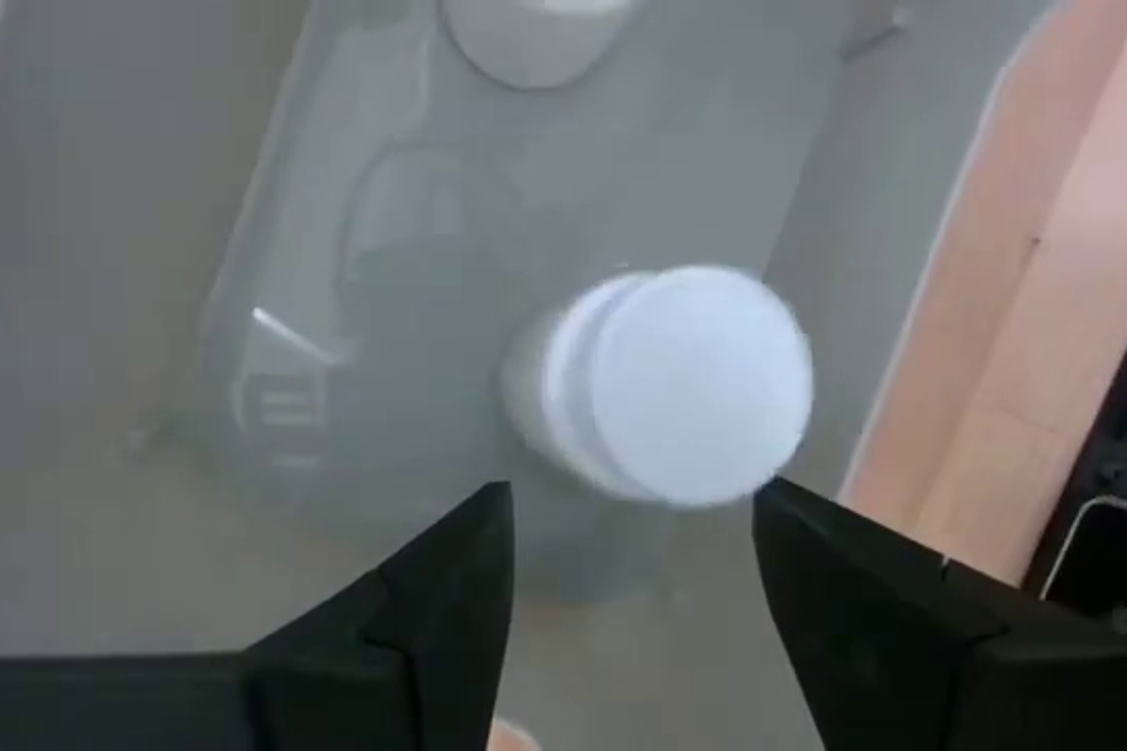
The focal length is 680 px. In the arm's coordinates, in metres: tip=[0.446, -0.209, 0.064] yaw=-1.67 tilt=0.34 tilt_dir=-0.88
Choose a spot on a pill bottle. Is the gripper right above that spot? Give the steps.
Pill bottle: pixel (662, 391)
Where the gripper would land: (554, 438)
Gap right in the picture ~ 0.000 m
Gap up in the picture ~ 0.020 m
Picture right, in the arm's axes = (cos(yaw), sin(yaw)) = (cos(-1.67), sin(-1.67)) = (-0.099, -0.995)
Picture up, in the arm's axes = (-sin(yaw), cos(yaw)) = (0.995, -0.099)
Move = gap right * picture right + gap up * picture up = 0.000 * (-0.099, -0.995) + 0.020 * (0.995, -0.099) = (0.020, -0.002) m
Target = tip + move = (0.446, -0.209) + (0.020, -0.002) = (0.466, -0.211) m
Distance to move = sqrt(0.020**2 + (-0.002)**2) = 0.02010 m
Lined up (within 0.02 m)? 0.02010 >= 0.02, so no
